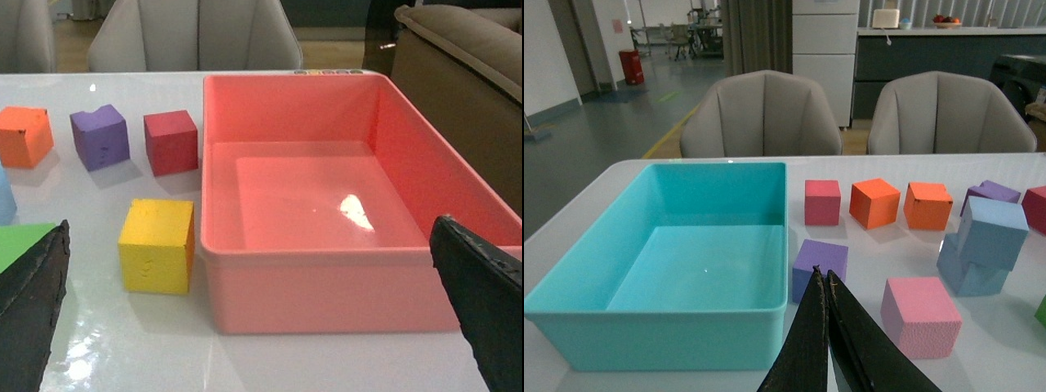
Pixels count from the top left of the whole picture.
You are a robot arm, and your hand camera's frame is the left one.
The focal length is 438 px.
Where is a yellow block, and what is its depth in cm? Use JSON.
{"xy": [158, 245], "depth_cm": 37.2}
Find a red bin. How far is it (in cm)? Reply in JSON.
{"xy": [328, 294], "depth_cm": 33.3}
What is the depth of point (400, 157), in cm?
52.0
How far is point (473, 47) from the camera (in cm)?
125.5
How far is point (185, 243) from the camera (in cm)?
37.5
